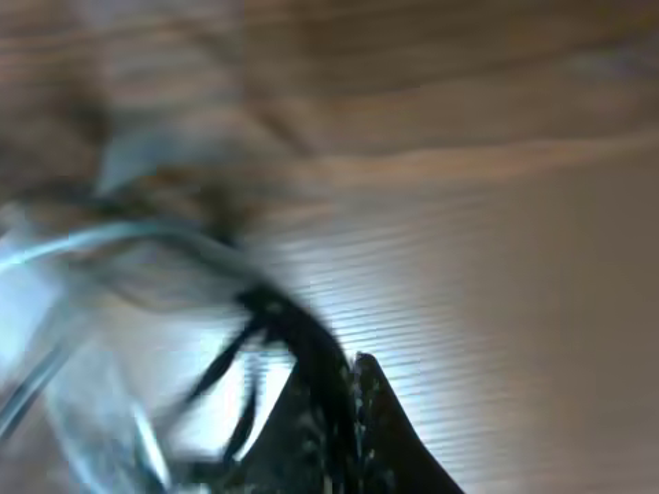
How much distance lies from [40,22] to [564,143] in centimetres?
22.6

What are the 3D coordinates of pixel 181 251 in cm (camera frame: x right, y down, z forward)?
(-6.8, 0.2, 20.4)

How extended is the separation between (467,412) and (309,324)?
8.9 cm

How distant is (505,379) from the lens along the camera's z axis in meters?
0.213

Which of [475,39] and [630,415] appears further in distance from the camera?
[630,415]

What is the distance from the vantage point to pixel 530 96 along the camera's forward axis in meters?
0.185

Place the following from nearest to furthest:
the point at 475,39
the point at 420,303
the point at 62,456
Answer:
the point at 475,39
the point at 420,303
the point at 62,456

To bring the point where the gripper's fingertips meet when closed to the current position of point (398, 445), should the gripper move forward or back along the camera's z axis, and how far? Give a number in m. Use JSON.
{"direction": "back", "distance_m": 0.034}

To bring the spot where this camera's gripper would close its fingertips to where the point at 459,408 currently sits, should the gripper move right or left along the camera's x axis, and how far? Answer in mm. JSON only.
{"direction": "right", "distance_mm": 63}

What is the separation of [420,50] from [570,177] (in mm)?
85

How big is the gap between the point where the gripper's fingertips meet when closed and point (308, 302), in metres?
0.112

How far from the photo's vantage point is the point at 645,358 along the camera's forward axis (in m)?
0.209

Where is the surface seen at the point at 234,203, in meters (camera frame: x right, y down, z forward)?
(-0.042, -0.019, 0.197)

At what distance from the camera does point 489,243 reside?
0.199m

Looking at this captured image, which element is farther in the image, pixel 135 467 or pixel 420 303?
pixel 135 467

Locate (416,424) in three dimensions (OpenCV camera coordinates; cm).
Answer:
(4.3, 8.7, 21.9)

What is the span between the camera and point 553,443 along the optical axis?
0.720ft

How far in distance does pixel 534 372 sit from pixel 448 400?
43 millimetres

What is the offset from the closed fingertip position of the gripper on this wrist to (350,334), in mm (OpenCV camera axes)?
(10, 6, 114)

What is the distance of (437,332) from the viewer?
0.208 metres

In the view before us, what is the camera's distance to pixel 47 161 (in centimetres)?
19.5

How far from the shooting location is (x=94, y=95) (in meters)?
0.188

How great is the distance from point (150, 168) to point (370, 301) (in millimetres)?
115

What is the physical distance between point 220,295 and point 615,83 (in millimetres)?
194

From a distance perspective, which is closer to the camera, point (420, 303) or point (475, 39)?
point (475, 39)

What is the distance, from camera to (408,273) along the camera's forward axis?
0.202m

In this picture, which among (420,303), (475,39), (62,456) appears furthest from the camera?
(62,456)
